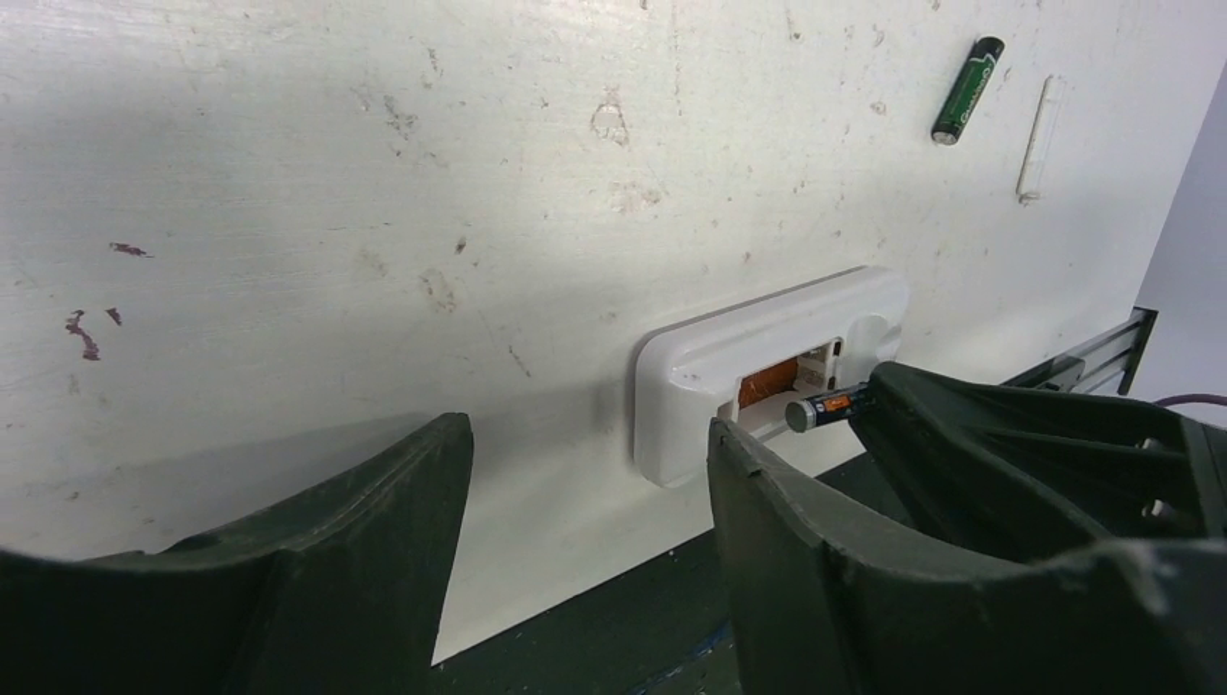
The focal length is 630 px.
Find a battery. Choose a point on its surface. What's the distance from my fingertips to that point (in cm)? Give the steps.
Where the fingertips would meet: at (588, 426), depth ≈ 14.9 cm
Battery: at (986, 51), depth ≈ 24.5 cm
Forward = object depth - fingertip depth = 24.5 - 14.9 = 9.6 cm
Right of the fingertips ≈ 15.4 cm
Down from the fingertips ≈ -13.7 cm
Distance = sqrt(forward^2 + right^2 + down^2) = sqrt(9.6^2 + 15.4^2 + (-13.7)^2) = 22.7 cm
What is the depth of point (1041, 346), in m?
0.44
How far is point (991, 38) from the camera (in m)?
0.24
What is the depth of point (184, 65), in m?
0.10
